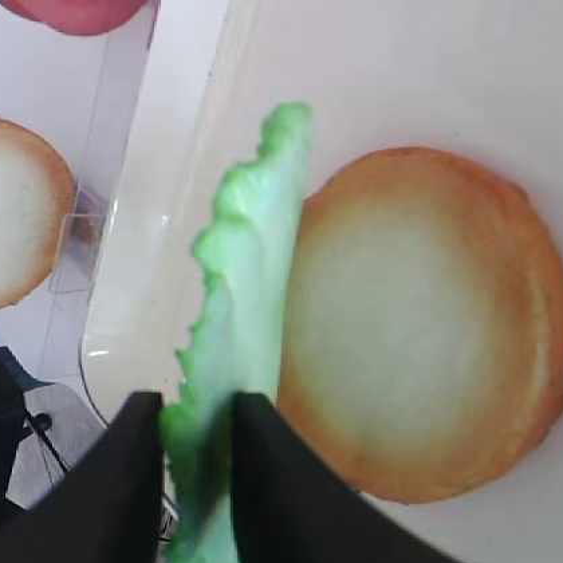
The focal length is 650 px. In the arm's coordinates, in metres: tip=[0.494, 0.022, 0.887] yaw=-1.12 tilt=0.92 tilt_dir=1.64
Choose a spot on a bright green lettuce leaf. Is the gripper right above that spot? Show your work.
Bright green lettuce leaf: at (243, 254)
Spot straight below the gripper: (433, 382)
Gap right in the picture ≈ 0.006 m, ignoring height (the point only appears left of the landing spot because of the viewpoint)
Gap up in the picture ≈ 0.035 m
Picture right, in the arm's axes = (cos(yaw), sin(yaw)) = (cos(-1.12), sin(-1.12)) = (0.436, -0.900)
Picture up, in the arm's axes = (-sin(yaw), cos(yaw)) = (0.900, 0.436)
Move = gap right × picture right + gap up × picture up = 0.006 × (0.436, -0.900) + 0.035 × (0.900, 0.436) = (0.034, 0.010) m
Goal = tip + move = (0.494, 0.022) + (0.034, 0.010) = (0.528, 0.032) m
Distance to move = √(0.034² + 0.010²) = 0.035 m
Lined up (within 0.02 m)? 0.035 ≥ 0.02, so no
